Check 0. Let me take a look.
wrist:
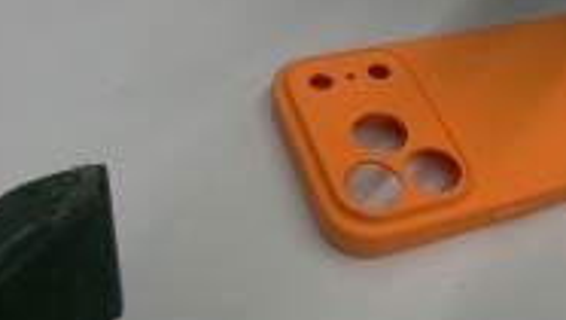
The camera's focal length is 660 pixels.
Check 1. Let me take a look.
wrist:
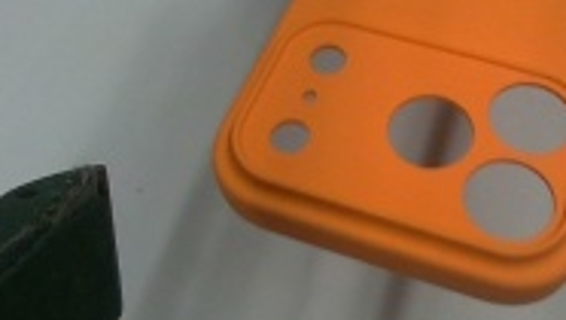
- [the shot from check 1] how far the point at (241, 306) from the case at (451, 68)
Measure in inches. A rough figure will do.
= 5
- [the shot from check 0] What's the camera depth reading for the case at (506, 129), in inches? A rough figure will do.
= 8
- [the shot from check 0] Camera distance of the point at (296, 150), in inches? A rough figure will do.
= 8
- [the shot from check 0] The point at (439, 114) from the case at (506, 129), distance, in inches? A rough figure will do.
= 1
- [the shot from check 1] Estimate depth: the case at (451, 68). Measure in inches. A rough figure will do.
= 5
